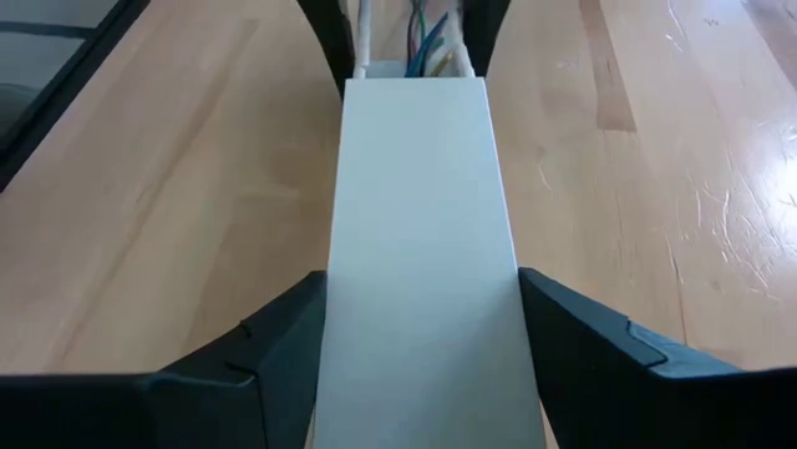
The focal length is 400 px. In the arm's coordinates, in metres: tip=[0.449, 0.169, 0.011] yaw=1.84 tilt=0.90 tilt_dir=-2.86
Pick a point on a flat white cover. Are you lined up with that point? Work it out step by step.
Flat white cover: at (417, 237)
Spot straight below the gripper: (437, 290)
Offset right in the picture ≈ -0.006 m
Offset up in the picture ≈ 0.013 m
Picture right, in the arm's axes = (cos(yaw), sin(yaw)) = (cos(1.84), sin(1.84)) = (-0.266, 0.964)
Picture up, in the arm's axes = (-sin(yaw), cos(yaw)) = (-0.964, -0.266)
Move = offset right · picture right + offset up · picture up = -0.006 · (-0.266, 0.964) + 0.013 · (-0.964, -0.266) = (-0.011, -0.009) m
Goal = tip + move = (0.449, 0.169) + (-0.011, -0.009) = (0.438, 0.160) m
Length of the move = √((-0.011)² + (-0.009)²) = 0.014 m
Lined up (within 0.02 m)? 0.014 < 0.02, so yes
